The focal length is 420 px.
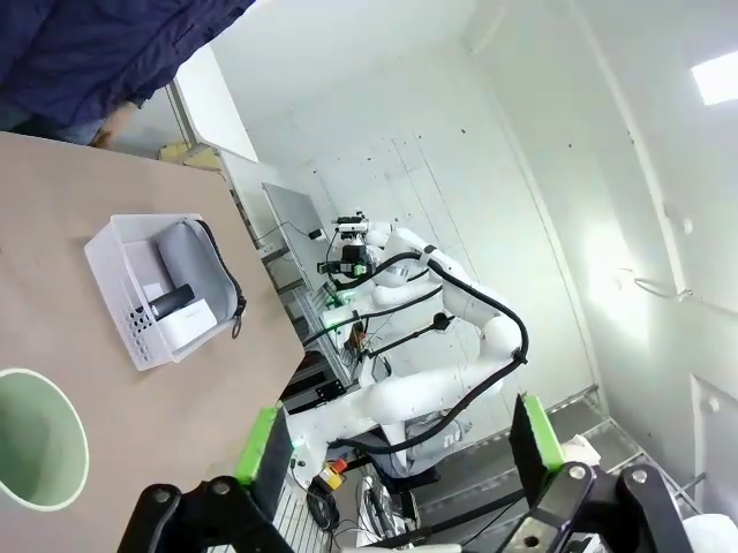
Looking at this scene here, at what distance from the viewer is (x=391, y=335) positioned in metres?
3.187

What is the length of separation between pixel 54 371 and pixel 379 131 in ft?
9.851

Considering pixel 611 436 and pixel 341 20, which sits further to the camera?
pixel 611 436

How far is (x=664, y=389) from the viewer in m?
2.464

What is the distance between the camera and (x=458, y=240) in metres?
3.130

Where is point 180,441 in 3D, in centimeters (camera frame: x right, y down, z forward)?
(-27.6, 23.2, 53.8)

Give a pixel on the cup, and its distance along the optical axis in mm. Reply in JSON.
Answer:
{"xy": [36, 448], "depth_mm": 223}

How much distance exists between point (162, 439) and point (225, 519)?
51.7 cm

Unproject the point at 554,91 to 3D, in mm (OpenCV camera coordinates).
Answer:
(1198, -1243, 2335)

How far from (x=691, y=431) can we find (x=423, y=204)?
106.03 inches

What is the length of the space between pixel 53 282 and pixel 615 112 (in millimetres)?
2536

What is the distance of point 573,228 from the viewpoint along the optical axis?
286.8 cm

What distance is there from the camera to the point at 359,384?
2.219 meters

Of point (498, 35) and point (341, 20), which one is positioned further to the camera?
point (498, 35)

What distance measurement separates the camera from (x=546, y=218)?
3073mm

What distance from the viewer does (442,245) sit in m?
3.144

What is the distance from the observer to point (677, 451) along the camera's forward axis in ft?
8.157
